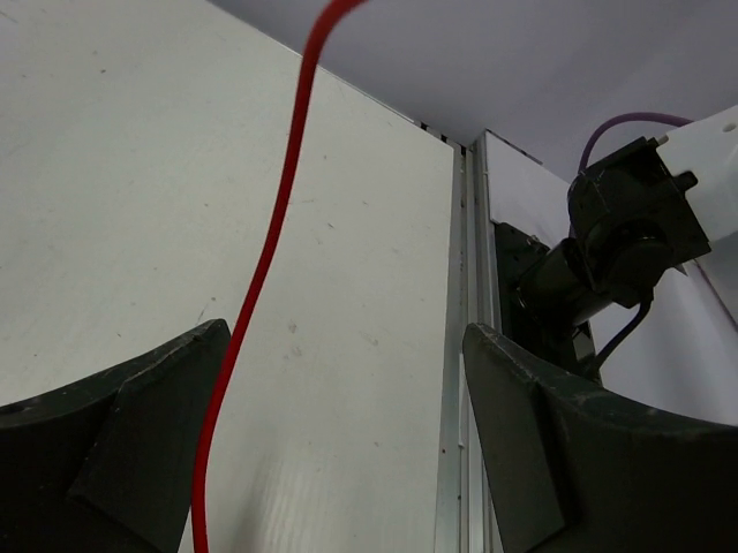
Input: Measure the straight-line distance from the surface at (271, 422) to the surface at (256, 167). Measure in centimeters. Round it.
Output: Around 19 centimetres.
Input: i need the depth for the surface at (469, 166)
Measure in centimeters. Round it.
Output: I'd estimate 56 centimetres.
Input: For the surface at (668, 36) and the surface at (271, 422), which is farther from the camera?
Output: The surface at (668, 36) is deeper.
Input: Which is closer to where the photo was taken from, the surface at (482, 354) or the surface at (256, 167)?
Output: The surface at (482, 354) is nearer.
